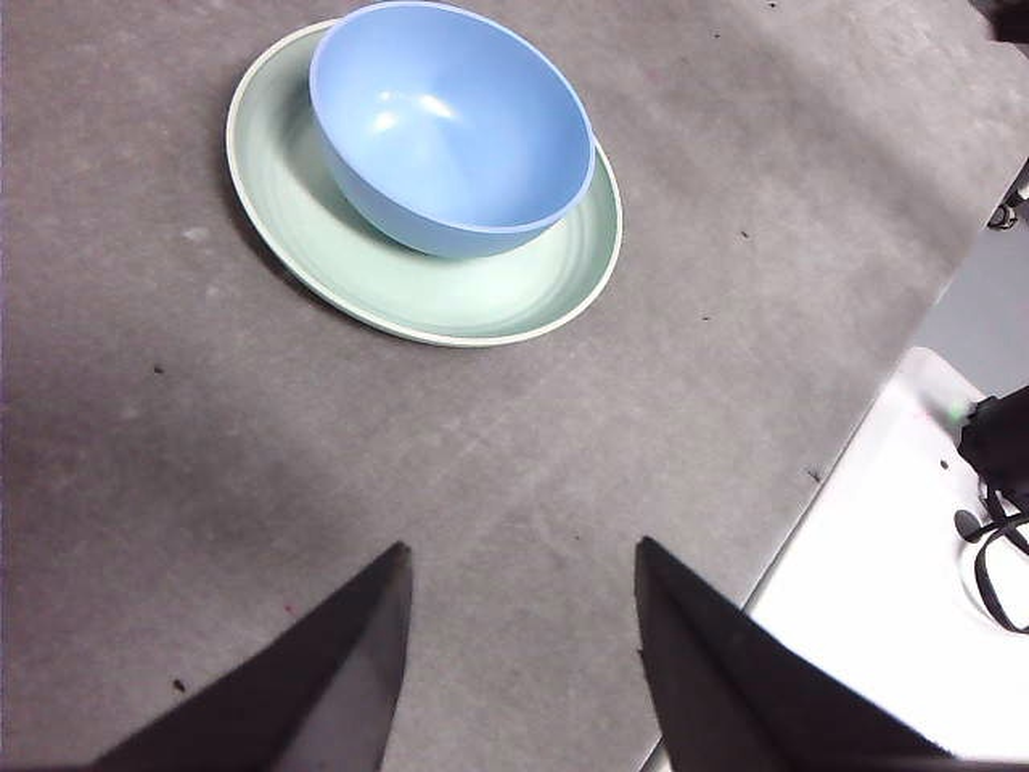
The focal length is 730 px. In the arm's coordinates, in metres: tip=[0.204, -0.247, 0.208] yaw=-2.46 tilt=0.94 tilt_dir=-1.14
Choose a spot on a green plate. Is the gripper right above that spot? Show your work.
Green plate: at (512, 296)
Where the gripper would land: (372, 711)
Gap right in the picture: about 0.049 m
Gap up in the picture: about 0.197 m
Picture right, in the arm's axes = (cos(yaw), sin(yaw)) = (cos(-2.46), sin(-2.46)) = (-0.777, -0.630)
Picture up, in the arm's axes = (-sin(yaw), cos(yaw)) = (0.630, -0.777)
Move = gap right * picture right + gap up * picture up = 0.049 * (-0.777, -0.630) + 0.197 * (0.630, -0.777) = (0.086, -0.184) m
New position = tip + move = (0.204, -0.247) + (0.086, -0.184) = (0.290, -0.431) m
Length of the move = sqrt(0.086^2 + (-0.184)^2) = 0.203 m
Lined up (within 0.02 m)? 0.203 >= 0.02, so no
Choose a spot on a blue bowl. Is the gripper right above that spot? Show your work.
Blue bowl: at (459, 137)
Where the gripper would land: (372, 711)
Gap right in the picture: about 0.014 m
Gap up in the picture: about 0.289 m
Picture right, in the arm's axes = (cos(yaw), sin(yaw)) = (cos(-2.46), sin(-2.46)) = (-0.777, -0.630)
Picture up, in the arm's axes = (-sin(yaw), cos(yaw)) = (0.630, -0.777)
Move = gap right * picture right + gap up * picture up = 0.014 * (-0.777, -0.630) + 0.289 * (0.630, -0.777) = (0.171, -0.233) m
New position = tip + move = (0.204, -0.247) + (0.171, -0.233) = (0.375, -0.480) m
Length of the move = sqrt(0.171^2 + (-0.233)^2) = 0.289 m
Lined up (within 0.02 m)? 0.289 >= 0.02, so no
